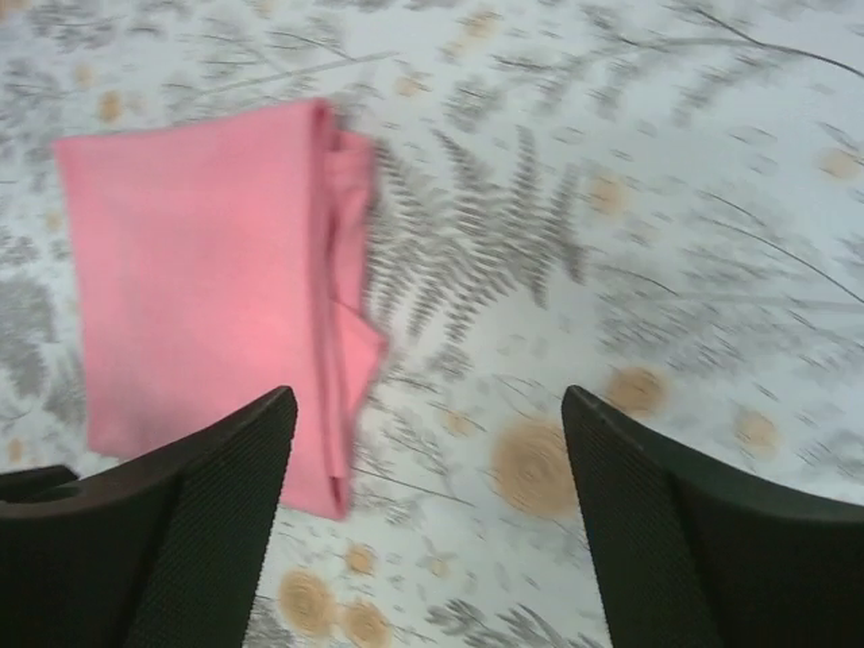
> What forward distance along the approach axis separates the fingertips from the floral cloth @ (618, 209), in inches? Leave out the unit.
4
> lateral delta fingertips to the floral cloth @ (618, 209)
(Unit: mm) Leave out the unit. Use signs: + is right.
76
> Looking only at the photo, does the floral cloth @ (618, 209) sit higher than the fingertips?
yes
